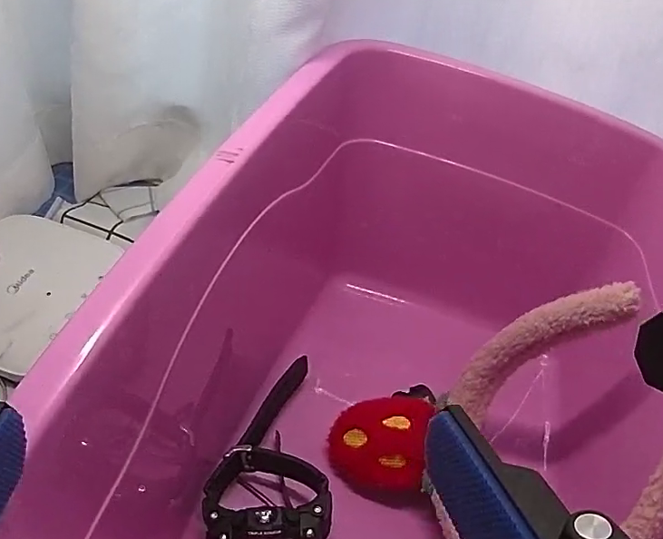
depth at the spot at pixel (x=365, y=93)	32.7cm.
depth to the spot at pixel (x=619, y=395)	29.0cm.
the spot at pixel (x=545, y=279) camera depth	37.4cm.
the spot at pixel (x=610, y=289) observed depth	23.8cm.
